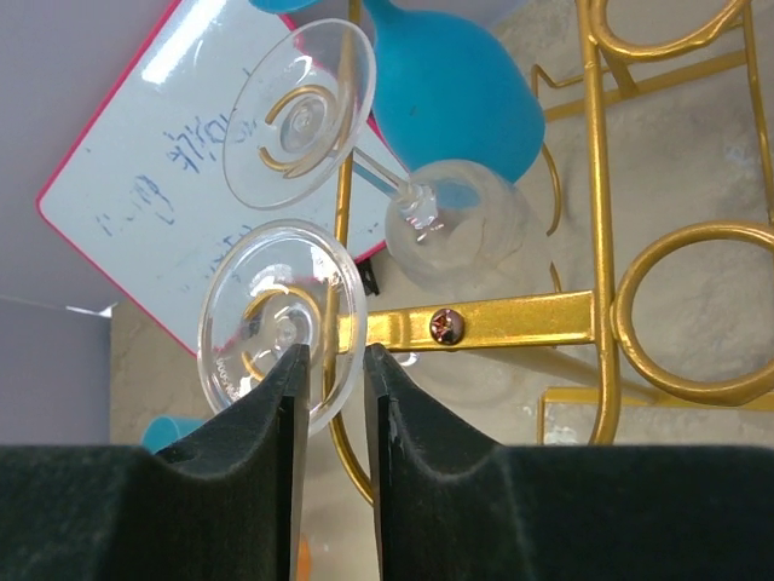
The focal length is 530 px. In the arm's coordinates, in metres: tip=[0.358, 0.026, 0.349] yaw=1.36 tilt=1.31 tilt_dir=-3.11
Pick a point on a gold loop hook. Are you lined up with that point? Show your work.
Gold loop hook: at (733, 392)
Spot straight below the gripper: (336, 352)
Gap right in the picture ≈ 0.089 m
Gap up in the picture ≈ -0.019 m
Picture right, in the arm's axes = (cos(yaw), sin(yaw)) = (cos(1.36), sin(1.36)) = (0.209, 0.978)
Picture up, in the arm's axes = (-sin(yaw), cos(yaw)) = (-0.978, 0.209)
Move = gap right × picture right + gap up × picture up = 0.089 × (0.209, 0.978) + (-0.019) × (-0.978, 0.209) = (0.037, 0.083) m
New position = tip + move = (0.358, 0.026) + (0.037, 0.083) = (0.395, 0.109) m
Distance to move = √(0.037² + 0.083²) = 0.091 m
Lined up (within 0.02 m)? 0.091 ≥ 0.02, so no
